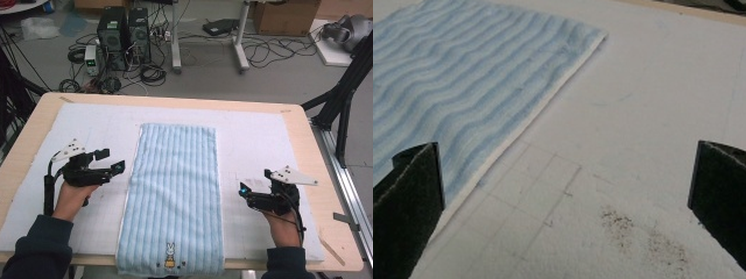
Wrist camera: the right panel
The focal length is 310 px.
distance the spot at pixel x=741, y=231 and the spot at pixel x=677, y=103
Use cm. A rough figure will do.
Approx. 18 cm
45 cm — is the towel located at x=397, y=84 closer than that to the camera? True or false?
True
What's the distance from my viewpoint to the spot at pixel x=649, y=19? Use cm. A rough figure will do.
Approx. 36 cm
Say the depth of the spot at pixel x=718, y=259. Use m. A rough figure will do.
Approx. 0.16 m
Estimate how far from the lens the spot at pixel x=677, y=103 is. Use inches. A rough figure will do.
Approx. 10 in
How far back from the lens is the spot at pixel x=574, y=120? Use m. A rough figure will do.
Approx. 0.23 m
